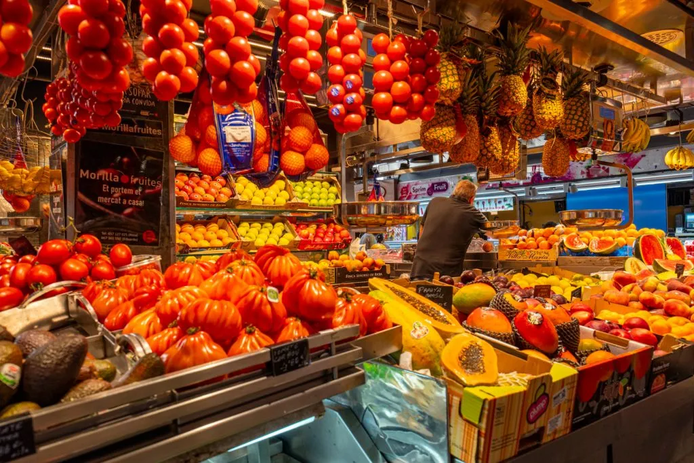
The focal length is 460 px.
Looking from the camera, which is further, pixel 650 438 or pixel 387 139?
pixel 387 139

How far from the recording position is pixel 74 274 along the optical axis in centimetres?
183

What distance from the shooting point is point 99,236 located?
2.55 meters

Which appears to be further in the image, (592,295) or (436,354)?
(592,295)

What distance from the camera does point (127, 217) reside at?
262 centimetres

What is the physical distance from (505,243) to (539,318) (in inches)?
163

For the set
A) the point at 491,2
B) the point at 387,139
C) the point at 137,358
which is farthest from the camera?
the point at 387,139

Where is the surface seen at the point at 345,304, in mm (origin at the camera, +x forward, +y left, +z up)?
(1560, 6, -248)

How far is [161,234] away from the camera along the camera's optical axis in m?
2.71

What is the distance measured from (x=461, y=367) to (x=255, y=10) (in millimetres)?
1482

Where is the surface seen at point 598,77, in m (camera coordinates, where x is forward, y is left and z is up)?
(4.38, -2.40, 1.46)

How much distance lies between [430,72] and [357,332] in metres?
1.64

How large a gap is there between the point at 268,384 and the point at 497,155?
290 centimetres

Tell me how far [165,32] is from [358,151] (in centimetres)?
405

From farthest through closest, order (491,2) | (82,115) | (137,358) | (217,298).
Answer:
(491,2) → (82,115) → (217,298) → (137,358)

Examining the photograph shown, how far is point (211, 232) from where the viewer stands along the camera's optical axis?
564 centimetres

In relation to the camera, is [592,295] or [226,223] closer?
[592,295]

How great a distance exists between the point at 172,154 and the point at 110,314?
0.83 meters

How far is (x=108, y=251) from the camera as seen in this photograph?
8.47ft

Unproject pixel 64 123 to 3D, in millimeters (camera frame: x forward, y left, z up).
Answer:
(2191, 1345, 517)

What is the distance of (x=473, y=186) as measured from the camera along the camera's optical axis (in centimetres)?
503

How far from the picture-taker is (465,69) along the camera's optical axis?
9.79 feet

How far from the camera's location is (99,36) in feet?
4.55
